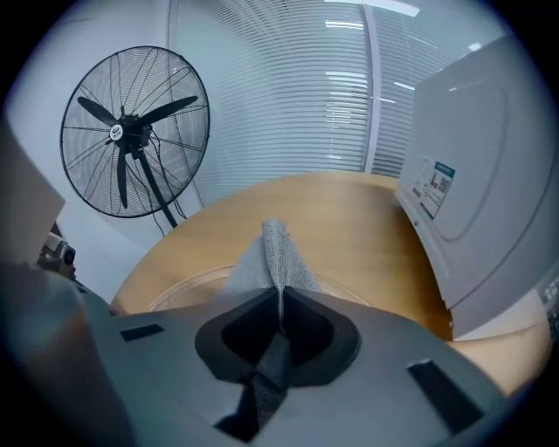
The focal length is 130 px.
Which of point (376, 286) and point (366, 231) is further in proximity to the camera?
point (366, 231)

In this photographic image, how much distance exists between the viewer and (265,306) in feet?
0.27

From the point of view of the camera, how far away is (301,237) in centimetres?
18.4

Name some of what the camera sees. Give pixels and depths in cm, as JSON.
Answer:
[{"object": "plate", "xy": [183, 284], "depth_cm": 12.2}, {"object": "cloth", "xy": [272, 254], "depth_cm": 11.4}]

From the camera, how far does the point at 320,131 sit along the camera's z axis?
0.49 m

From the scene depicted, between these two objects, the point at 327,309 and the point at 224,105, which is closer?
the point at 327,309

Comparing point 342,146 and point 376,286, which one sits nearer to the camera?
point 376,286

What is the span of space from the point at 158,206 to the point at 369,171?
1.03m

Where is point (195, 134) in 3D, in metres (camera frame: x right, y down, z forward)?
(-0.358, -0.381, 0.439)

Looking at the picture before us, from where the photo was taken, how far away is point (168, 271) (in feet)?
0.48

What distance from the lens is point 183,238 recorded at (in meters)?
0.20

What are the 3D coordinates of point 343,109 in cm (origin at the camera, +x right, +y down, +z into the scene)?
(25.8, -46.4, 40.5)

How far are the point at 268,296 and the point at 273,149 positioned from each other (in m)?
0.66

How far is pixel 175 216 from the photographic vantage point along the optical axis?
703 millimetres

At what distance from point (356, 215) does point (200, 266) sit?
262 millimetres

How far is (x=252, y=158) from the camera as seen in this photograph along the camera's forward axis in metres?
0.65

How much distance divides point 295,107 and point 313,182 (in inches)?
15.30

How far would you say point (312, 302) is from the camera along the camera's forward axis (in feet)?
0.25
